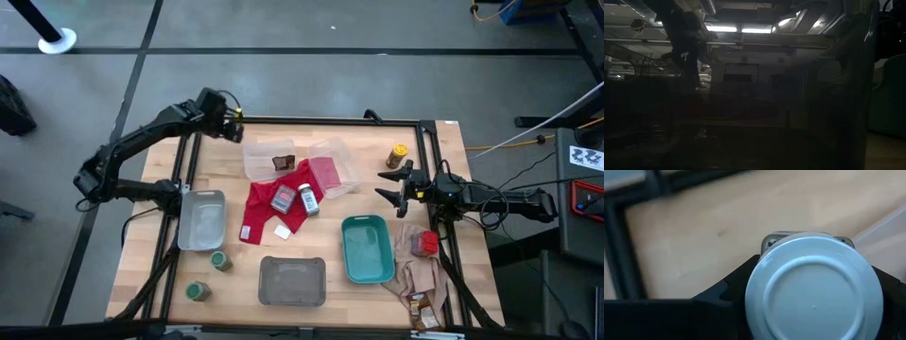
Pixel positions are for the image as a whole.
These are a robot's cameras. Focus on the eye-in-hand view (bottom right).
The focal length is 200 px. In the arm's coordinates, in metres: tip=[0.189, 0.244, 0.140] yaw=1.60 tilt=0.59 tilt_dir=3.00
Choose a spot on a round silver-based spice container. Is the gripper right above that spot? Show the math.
Round silver-based spice container: pixel (813, 287)
Where the gripper would land: (797, 265)
Gap right in the picture ≈ -0.003 m
Gap up in the picture ≈ -0.010 m
Picture right, in the arm's axes = (cos(yaw), sin(yaw)) = (cos(1.60), sin(1.60)) = (-0.029, 1.000)
Picture up, in the arm's axes = (-sin(yaw), cos(yaw)) = (-1.000, -0.029)
Move = gap right · picture right + gap up · picture up = -0.003 · (-0.029, 1.000) + (-0.010) · (-1.000, -0.029) = (0.010, -0.003) m
Target = tip + move = (0.189, 0.244) + (0.010, -0.003) = (0.199, 0.241) m
Length of the move = √(0.010² + (-0.003)²) = 0.010 m
Lined up (within 0.02 m)? 0.010 < 0.02, so yes
